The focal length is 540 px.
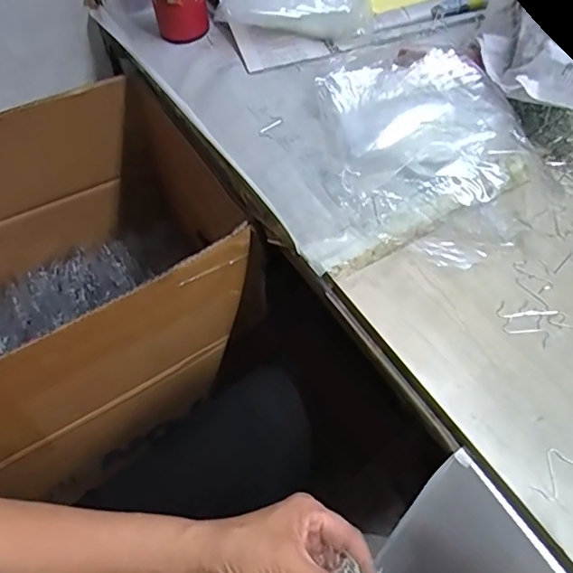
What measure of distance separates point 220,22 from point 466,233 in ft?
1.38

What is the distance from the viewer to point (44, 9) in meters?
0.71

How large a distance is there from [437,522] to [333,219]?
27.4 centimetres

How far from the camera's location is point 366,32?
0.69m

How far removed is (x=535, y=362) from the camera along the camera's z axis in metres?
0.42

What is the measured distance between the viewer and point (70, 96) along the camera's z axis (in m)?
0.69

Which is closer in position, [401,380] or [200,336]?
[401,380]

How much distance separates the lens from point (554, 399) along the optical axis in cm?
40.5

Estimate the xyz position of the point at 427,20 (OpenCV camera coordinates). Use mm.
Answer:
(186, -350, 716)

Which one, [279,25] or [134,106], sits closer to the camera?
[279,25]

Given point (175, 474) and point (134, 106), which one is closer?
point (175, 474)

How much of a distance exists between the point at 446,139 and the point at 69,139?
0.49m

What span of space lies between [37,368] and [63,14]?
0.52m

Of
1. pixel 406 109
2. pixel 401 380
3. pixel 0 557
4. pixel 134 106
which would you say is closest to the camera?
pixel 0 557

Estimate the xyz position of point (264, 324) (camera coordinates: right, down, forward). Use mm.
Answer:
(-33, 58, 819)

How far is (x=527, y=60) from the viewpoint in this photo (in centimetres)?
56.4

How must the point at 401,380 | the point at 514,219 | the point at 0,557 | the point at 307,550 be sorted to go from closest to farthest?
1. the point at 0,557
2. the point at 307,550
3. the point at 401,380
4. the point at 514,219

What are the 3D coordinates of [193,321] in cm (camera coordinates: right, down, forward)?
(-9.9, 3.7, 58.4)

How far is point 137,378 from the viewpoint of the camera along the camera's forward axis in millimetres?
595

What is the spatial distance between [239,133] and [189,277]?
0.18 meters

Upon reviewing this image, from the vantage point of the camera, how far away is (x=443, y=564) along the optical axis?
38.3cm

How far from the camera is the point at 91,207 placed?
2.756ft

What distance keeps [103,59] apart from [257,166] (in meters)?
0.42
